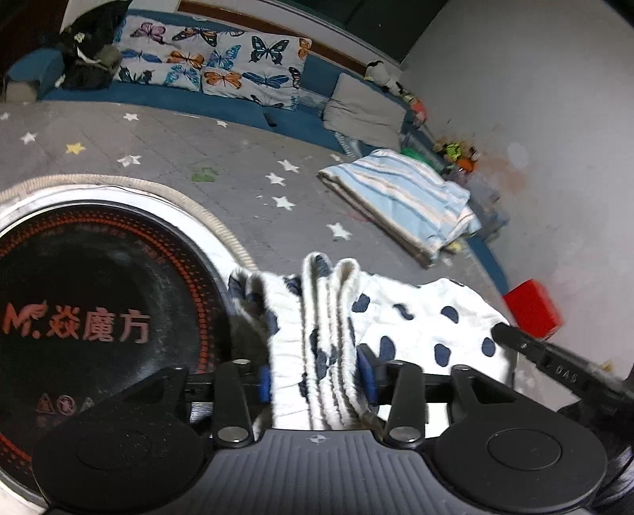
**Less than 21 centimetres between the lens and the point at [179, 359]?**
Yep.

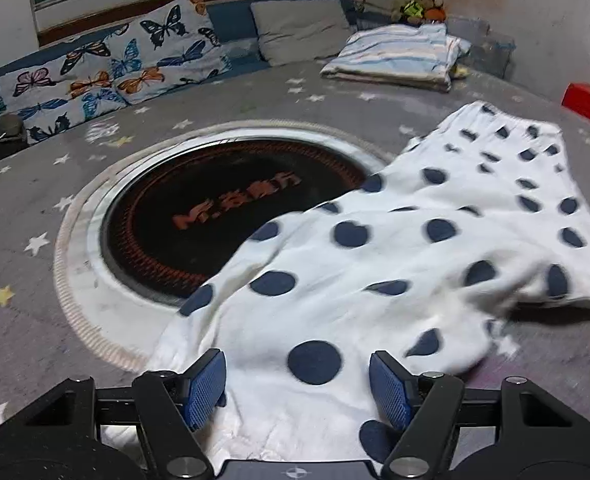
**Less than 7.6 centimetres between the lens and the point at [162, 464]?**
Yep.

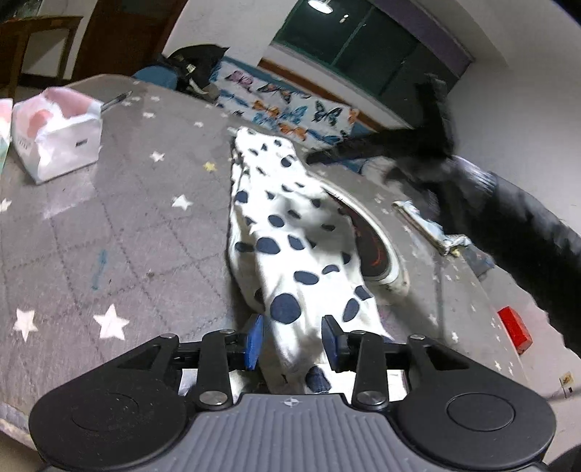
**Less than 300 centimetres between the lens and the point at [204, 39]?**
Yep.

